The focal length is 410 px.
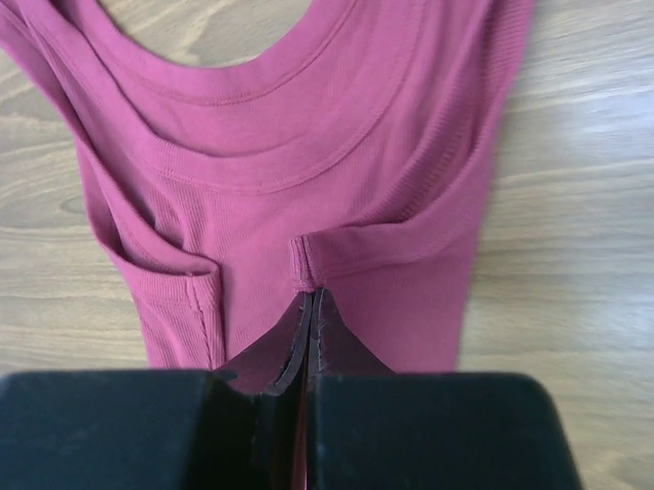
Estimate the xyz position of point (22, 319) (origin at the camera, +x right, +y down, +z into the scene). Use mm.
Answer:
(-259, 60, 338)

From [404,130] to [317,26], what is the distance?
0.061 metres

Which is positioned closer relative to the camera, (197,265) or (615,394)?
(615,394)

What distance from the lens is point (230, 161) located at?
0.207m

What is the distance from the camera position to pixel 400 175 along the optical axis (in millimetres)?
172

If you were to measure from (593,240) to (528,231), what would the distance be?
23 mm

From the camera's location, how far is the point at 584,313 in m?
0.159

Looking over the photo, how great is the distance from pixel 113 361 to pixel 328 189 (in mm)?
223

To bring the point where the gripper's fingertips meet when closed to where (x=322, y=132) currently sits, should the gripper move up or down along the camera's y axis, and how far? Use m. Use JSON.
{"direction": "up", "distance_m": 0.072}

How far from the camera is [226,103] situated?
0.673ft

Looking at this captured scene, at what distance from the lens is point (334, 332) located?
101 millimetres

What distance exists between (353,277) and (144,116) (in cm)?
15.5

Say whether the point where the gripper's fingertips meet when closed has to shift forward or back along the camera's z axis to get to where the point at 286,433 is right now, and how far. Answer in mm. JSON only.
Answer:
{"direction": "back", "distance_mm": 93}

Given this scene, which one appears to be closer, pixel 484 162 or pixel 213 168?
pixel 484 162

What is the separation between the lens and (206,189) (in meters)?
0.219

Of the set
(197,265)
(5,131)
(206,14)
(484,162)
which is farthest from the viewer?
(5,131)

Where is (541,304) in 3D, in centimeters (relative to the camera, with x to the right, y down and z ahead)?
(8.7, 2.3, 16.5)

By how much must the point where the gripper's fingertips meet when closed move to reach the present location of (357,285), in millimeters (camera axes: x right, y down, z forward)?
(18, -2, 31)

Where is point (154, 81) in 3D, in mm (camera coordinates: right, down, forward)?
(-96, -92, 221)

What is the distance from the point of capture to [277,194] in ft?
0.662

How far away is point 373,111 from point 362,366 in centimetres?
12.5

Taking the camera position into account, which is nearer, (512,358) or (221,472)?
(221,472)

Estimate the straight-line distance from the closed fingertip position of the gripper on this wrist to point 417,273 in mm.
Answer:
54

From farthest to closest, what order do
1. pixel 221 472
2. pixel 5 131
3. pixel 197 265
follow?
pixel 5 131
pixel 197 265
pixel 221 472

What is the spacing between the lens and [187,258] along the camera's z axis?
9.07 inches

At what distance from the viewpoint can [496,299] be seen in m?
0.172

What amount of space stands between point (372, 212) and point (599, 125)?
0.091 m
